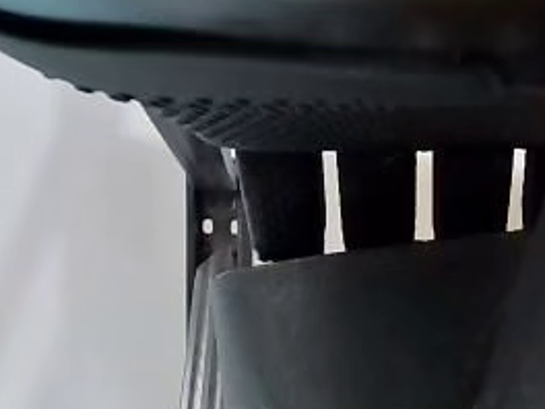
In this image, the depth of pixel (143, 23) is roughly 2.6 in.
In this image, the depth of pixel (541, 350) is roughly 2.6 in.
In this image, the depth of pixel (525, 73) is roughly 2.4 in.
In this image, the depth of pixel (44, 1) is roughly 2.6 in.
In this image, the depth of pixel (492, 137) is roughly 3.0 in.
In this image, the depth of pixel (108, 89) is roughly 3.0 in.
